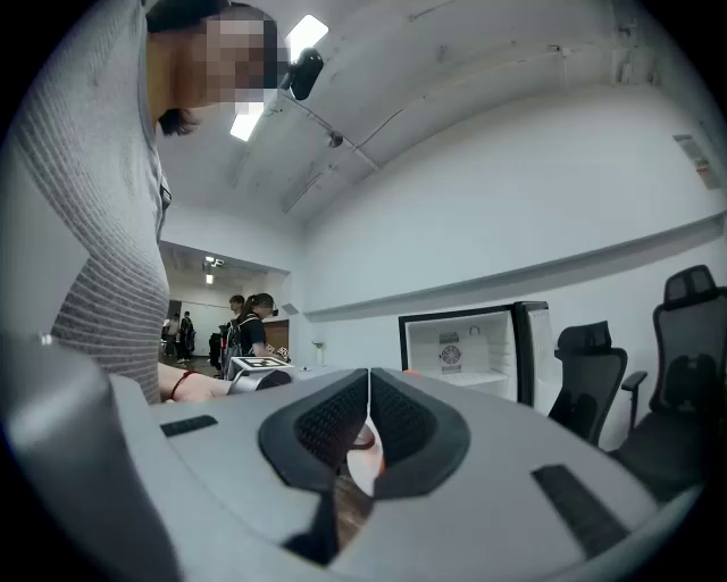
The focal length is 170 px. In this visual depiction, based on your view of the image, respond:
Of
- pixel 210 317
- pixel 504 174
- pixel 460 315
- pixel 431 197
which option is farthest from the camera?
pixel 210 317

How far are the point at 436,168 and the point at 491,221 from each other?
763 millimetres

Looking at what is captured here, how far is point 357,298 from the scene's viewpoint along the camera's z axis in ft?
6.097

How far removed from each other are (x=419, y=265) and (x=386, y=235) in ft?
1.665

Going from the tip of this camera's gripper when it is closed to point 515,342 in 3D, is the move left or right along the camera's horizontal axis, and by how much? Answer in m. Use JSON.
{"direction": "right", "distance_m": 0.519}

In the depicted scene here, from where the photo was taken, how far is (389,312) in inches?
64.44

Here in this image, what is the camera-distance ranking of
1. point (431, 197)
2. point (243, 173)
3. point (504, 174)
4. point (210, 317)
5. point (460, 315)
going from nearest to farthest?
point (460, 315) < point (504, 174) < point (431, 197) < point (243, 173) < point (210, 317)

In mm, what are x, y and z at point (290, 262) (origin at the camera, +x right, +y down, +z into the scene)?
(-1285, -446, 2752)

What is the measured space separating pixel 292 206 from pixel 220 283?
354.0cm

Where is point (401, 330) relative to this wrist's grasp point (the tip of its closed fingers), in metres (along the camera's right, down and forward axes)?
(0.130, 0.092, 0.469)

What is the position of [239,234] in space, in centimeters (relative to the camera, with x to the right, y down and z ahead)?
(-188.4, -79.5, 214.9)

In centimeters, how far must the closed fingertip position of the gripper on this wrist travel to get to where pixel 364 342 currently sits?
178.1

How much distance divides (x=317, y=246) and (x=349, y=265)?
914 mm

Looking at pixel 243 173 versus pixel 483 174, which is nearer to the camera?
pixel 483 174

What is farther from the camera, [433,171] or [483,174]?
[433,171]

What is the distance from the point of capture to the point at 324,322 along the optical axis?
2346 mm

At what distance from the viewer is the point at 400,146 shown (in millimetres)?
1604

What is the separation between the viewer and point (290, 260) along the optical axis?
2755 mm

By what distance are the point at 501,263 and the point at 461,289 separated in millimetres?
348

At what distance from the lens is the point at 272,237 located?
8.410ft

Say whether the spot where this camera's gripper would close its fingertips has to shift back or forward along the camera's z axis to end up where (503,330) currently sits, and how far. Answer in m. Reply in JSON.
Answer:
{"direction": "forward", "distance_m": 0.419}

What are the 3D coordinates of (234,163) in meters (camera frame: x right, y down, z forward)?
(-1.934, -1.844, 1.817)

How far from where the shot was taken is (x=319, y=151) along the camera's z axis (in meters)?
1.835

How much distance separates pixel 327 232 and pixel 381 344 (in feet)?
5.871

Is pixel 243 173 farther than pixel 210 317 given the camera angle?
No

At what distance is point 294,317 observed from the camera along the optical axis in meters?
2.815

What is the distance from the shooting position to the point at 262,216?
2.470 m
